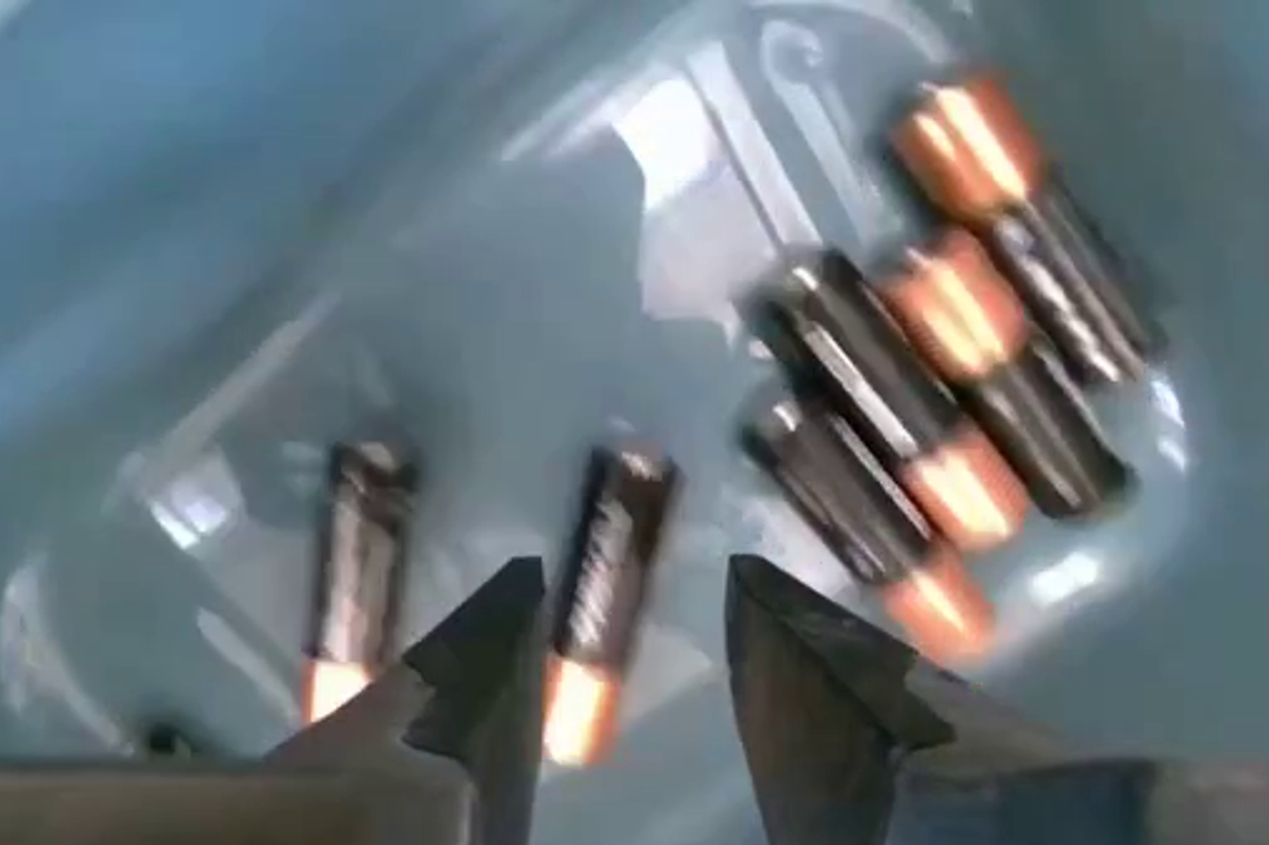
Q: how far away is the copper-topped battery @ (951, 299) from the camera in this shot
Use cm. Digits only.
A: 10.5
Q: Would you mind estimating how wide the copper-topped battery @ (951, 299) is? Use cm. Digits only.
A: 1.2
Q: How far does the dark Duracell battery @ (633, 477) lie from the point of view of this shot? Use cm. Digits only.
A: 11.7
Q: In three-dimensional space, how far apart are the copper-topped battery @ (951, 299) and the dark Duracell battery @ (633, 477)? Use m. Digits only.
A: 0.048
